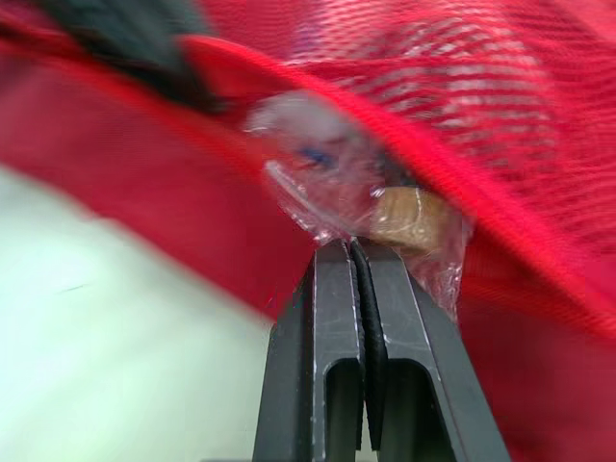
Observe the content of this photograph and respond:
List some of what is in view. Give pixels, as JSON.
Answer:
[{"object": "clear packet", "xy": [384, 207]}]

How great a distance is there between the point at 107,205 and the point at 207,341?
5.3cm

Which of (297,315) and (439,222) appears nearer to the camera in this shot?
(297,315)

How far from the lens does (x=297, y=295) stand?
0.072 m

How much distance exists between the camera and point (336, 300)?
0.067 meters

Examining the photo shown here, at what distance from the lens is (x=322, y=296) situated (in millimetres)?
67

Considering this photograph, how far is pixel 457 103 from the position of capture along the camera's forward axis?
0.315ft

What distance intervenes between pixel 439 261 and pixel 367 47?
6.4 centimetres

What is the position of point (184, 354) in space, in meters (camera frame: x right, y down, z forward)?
(-0.033, 0.033, 0.100)

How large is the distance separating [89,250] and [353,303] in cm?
8.7

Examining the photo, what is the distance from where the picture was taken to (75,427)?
0.091m

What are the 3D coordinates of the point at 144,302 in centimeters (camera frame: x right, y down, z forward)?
(-4.6, 2.1, 10.7)

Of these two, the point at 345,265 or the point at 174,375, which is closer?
the point at 345,265

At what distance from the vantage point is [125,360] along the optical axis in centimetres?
9.9

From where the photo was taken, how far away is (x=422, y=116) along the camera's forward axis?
0.098 meters

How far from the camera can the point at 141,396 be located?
0.095m
